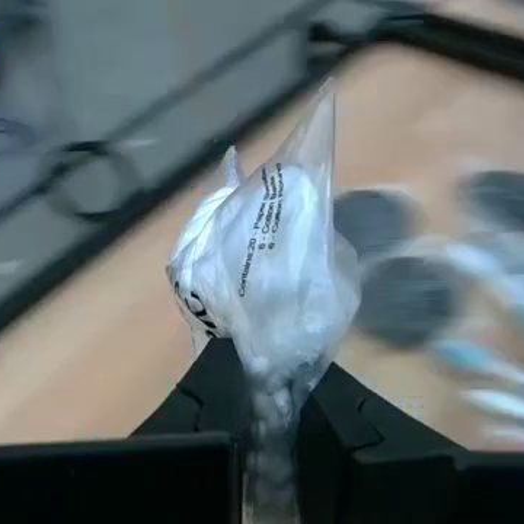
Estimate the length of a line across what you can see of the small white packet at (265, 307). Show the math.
Real span ~ 3.8 cm
Endpoints: (190, 319), (359, 294)
Span in pixels = sqrt((359 - 190)**2 + (319 - 294)**2) = 171 px
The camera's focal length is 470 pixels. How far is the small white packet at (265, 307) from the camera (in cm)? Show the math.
Depth = focal length * real span / span in pixels = 470 * 3.8 / 171 = 10.4 cm
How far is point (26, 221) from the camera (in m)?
1.743
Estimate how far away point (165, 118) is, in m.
2.047
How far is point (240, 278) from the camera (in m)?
0.099
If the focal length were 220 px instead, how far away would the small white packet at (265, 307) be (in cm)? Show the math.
Depth = focal length * real span / span in pixels = 220 * 3.8 / 171 = 4.9 cm
